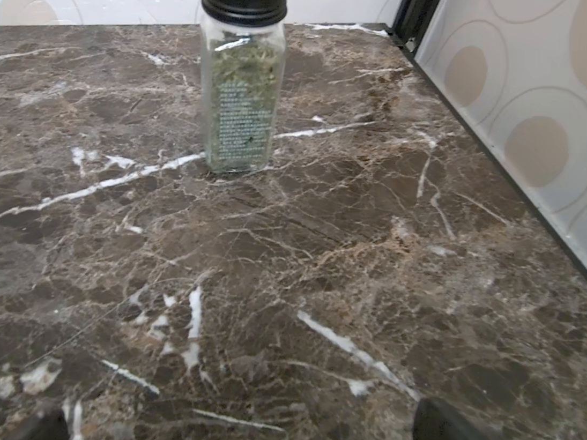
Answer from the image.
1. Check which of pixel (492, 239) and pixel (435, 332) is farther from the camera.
pixel (492, 239)
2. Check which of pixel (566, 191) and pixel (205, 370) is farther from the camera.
pixel (566, 191)
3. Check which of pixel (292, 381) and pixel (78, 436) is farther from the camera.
pixel (292, 381)
